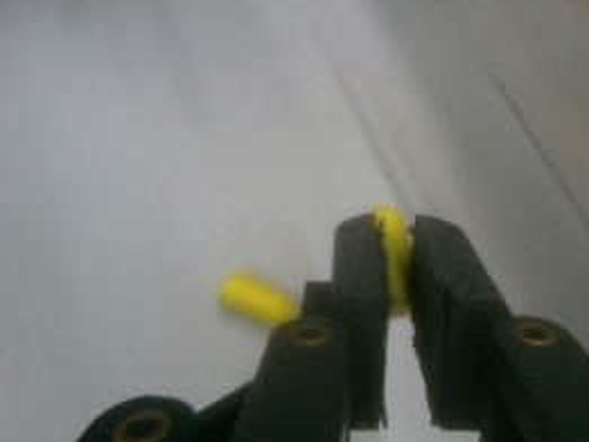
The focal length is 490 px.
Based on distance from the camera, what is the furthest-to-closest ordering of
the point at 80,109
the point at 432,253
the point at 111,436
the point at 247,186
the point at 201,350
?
the point at 80,109, the point at 247,186, the point at 201,350, the point at 432,253, the point at 111,436

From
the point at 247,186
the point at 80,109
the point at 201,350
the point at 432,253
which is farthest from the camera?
the point at 80,109

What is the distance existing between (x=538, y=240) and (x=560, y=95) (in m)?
0.066

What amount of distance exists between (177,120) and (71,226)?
5.5 centimetres

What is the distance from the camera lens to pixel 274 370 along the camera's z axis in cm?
6.2

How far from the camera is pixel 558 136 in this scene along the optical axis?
0.182m

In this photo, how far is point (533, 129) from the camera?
185mm

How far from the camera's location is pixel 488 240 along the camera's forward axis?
16.9 cm

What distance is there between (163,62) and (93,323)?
109 mm

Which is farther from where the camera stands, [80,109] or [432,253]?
[80,109]

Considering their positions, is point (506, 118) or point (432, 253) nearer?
point (432, 253)

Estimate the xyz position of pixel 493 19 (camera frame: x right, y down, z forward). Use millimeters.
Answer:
(88, -90, 208)

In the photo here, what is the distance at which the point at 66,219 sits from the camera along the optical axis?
18.7 centimetres

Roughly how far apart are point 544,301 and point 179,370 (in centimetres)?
12.3

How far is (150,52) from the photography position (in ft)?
0.705

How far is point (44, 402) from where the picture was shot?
0.163 metres

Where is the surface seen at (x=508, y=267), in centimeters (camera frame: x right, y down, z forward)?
(7.5, 1.6, 16.4)

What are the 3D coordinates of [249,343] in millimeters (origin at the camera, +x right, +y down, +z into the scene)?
(-14, 40, 163)

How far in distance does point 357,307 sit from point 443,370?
0.66 inches

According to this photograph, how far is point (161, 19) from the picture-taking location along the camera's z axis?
22.2 centimetres

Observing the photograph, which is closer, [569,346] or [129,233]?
[569,346]

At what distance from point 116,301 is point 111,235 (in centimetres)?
2.4

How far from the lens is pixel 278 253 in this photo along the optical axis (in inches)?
6.85
